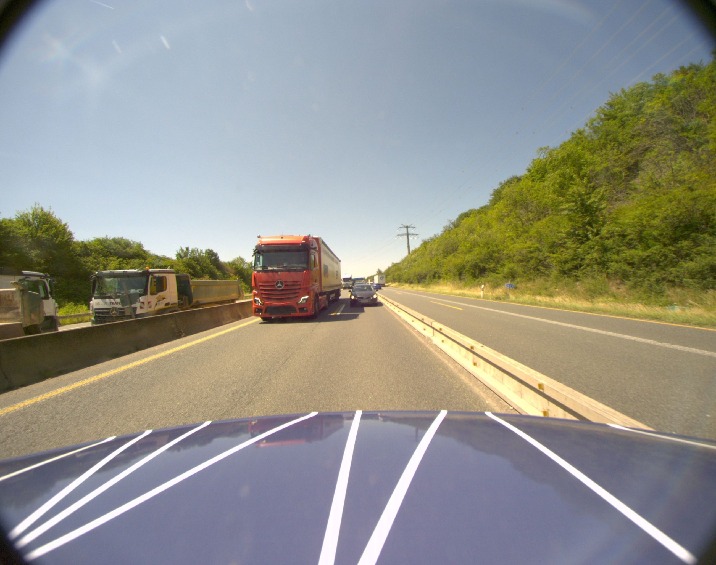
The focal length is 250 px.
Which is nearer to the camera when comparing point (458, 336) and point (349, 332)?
point (458, 336)

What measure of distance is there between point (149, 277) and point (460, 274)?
29.9m

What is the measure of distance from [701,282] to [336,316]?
571 inches

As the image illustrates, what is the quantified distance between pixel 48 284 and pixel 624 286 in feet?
83.3

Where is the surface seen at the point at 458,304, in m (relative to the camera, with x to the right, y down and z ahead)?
(6.34, 1.22, 16.08)

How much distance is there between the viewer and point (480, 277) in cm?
2645

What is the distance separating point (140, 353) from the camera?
6.66 m

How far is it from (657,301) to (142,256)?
5738cm

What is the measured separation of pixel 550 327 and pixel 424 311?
5.72 m

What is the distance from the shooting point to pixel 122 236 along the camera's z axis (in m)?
42.0

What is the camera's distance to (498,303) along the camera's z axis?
15813 millimetres

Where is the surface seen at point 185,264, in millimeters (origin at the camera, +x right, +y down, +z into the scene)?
(-33746, -4023, 48782)

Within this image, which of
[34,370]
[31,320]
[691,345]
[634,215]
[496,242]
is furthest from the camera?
[496,242]

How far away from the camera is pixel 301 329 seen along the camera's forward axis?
945cm

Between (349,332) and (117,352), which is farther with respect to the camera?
(349,332)

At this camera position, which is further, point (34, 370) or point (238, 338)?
point (238, 338)

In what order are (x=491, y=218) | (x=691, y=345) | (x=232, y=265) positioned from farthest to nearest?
(x=232, y=265) > (x=491, y=218) > (x=691, y=345)

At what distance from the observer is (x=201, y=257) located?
5416 centimetres

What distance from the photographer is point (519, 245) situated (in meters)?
22.6

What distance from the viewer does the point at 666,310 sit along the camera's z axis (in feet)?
29.5

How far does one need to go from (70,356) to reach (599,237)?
67.5ft

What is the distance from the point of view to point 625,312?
9620 millimetres

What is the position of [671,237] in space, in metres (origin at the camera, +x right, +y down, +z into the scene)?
(13.53, -2.09, 10.90)
